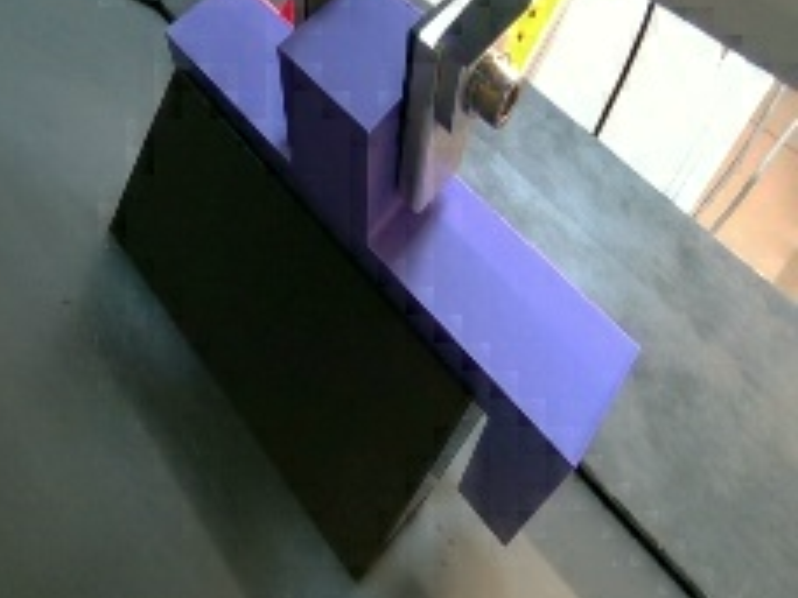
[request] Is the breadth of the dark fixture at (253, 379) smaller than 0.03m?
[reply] No.
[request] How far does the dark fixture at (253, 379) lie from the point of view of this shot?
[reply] 16cm.
